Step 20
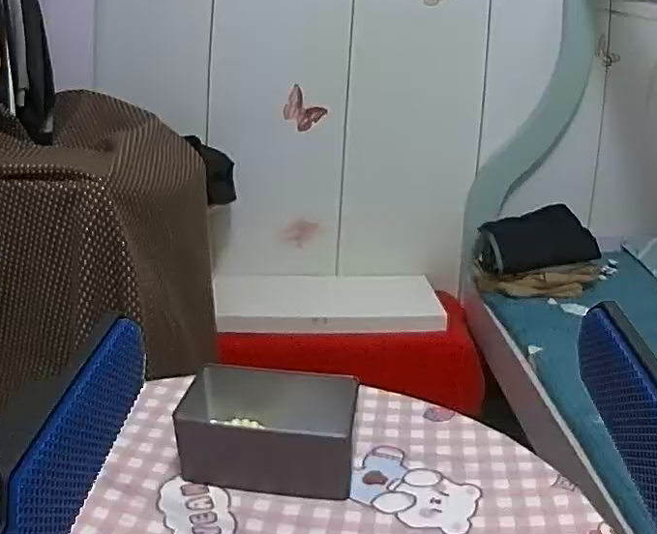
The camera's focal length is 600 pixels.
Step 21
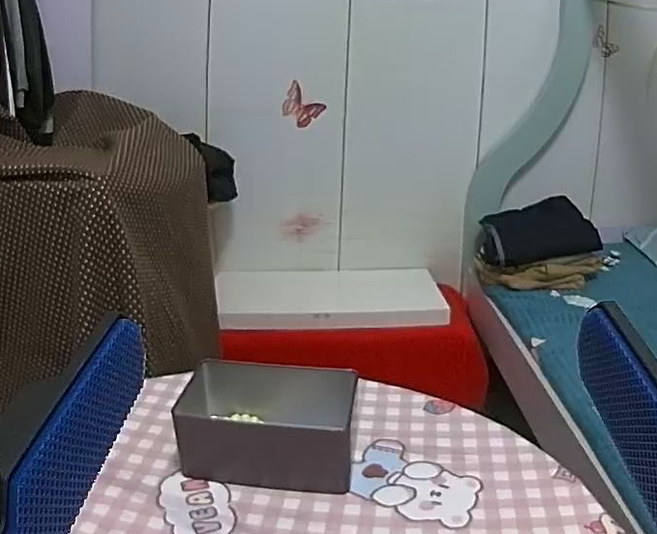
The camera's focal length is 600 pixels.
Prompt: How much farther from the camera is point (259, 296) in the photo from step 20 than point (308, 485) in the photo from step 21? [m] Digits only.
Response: 1.22

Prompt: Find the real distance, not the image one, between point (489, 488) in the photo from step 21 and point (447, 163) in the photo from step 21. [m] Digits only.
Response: 1.40

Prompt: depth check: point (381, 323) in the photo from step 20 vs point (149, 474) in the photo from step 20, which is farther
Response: point (381, 323) in the photo from step 20

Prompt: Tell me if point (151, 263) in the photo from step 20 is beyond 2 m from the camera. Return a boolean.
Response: false

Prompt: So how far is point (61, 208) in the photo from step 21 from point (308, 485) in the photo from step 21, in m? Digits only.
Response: 0.71

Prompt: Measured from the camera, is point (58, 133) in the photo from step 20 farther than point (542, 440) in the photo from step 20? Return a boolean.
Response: true

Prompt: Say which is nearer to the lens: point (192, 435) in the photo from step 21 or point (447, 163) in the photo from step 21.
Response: point (192, 435) in the photo from step 21

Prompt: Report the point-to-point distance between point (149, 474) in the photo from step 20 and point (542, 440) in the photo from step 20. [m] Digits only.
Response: 0.91

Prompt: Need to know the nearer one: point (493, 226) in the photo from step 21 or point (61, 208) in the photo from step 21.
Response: point (61, 208) in the photo from step 21

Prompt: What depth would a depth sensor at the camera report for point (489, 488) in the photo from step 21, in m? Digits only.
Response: 0.48

